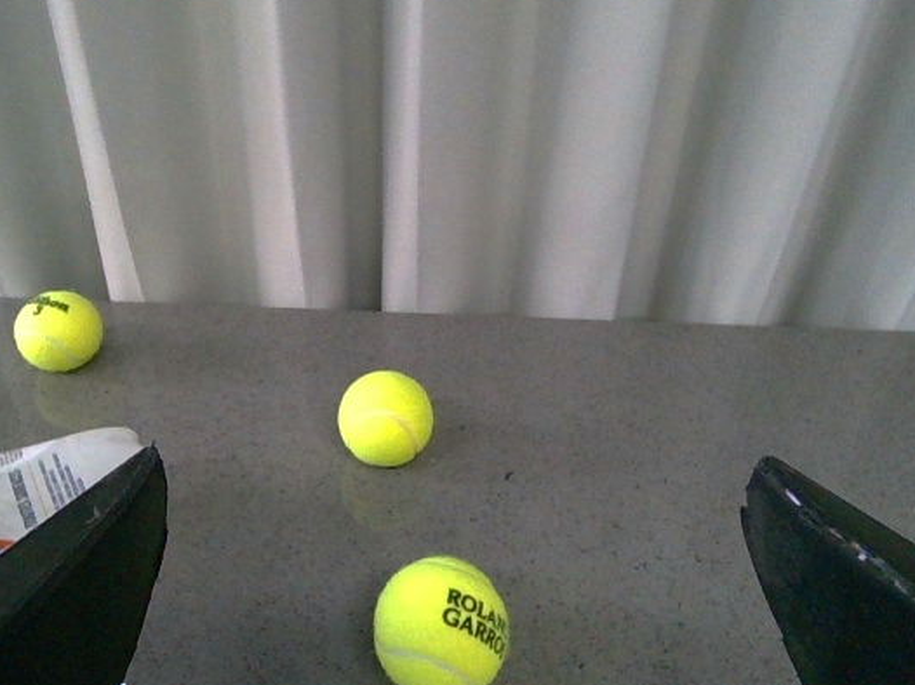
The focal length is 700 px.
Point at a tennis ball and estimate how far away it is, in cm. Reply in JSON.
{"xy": [439, 626], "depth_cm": 32.7}
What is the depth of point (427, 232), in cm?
65.3
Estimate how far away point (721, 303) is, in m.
0.700
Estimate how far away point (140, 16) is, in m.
0.580
